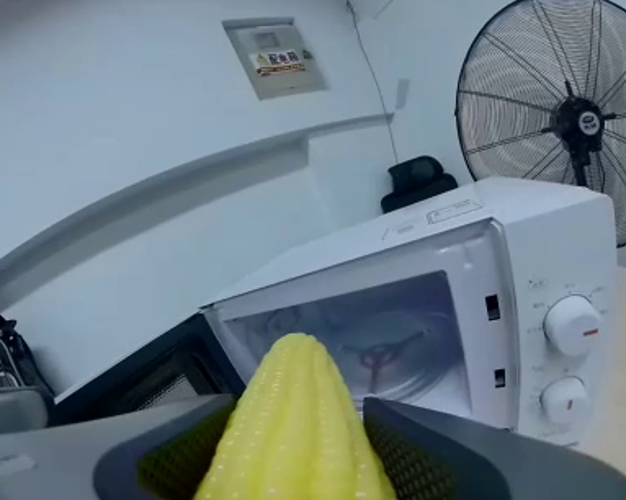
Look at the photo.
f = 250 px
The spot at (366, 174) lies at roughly 137.4cm from the camera.
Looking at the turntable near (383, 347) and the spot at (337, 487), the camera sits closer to the spot at (337, 487).
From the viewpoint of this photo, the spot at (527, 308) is 13.7cm away.
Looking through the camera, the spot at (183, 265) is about 102.9cm away.
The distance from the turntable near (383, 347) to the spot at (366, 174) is 115.6cm.
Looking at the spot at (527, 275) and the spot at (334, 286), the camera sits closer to the spot at (527, 275).
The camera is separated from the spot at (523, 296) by 13.7cm.
